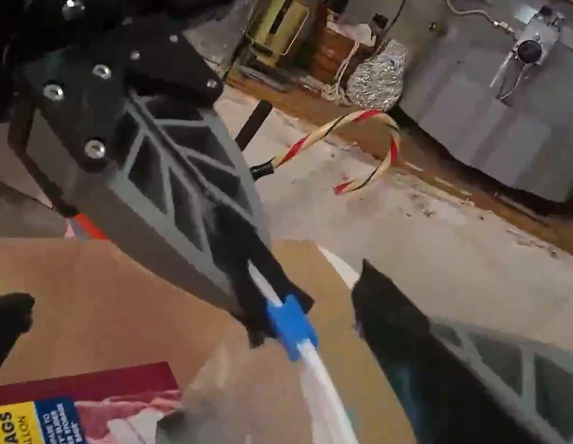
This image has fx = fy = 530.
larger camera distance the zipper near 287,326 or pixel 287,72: pixel 287,72
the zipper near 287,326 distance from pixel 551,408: 2.7 inches
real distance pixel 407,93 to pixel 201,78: 58.9 inches
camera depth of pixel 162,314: 12.8 inches
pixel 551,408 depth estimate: 3.1 inches
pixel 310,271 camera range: 17.4 inches
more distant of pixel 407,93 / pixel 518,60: pixel 407,93
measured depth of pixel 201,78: 6.4 inches
